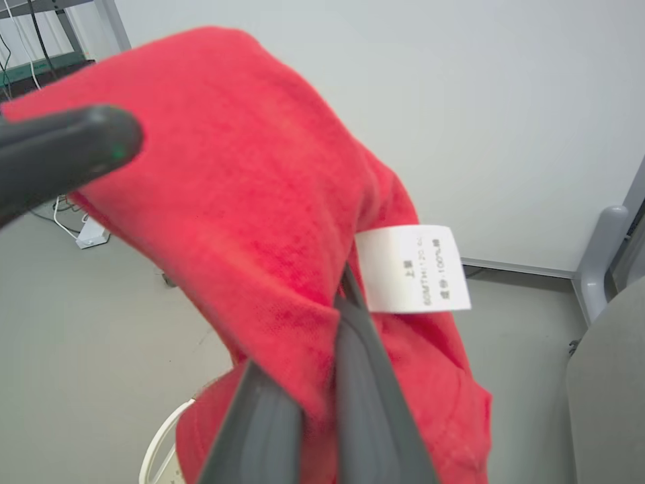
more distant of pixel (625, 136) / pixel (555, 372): pixel (555, 372)
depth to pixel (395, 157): 629 mm
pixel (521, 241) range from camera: 648 mm
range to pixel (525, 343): 626 mm
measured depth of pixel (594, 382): 366 mm
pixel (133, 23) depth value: 638 mm
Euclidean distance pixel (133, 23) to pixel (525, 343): 1004 mm
